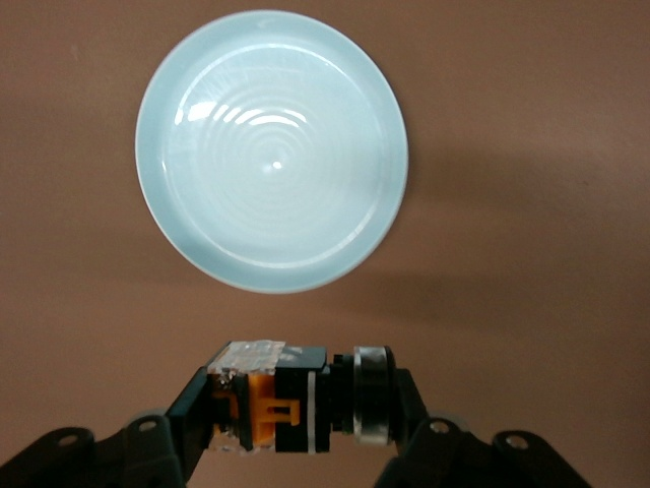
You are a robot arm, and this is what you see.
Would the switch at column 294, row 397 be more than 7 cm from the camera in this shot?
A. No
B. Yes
B

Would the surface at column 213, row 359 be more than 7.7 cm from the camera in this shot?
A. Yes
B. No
A

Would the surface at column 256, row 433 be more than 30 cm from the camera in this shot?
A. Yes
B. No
B

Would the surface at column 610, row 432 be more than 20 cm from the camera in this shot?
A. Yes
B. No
A

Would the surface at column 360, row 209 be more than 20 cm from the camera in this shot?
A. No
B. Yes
B

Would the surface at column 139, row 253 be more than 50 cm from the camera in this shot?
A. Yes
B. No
B

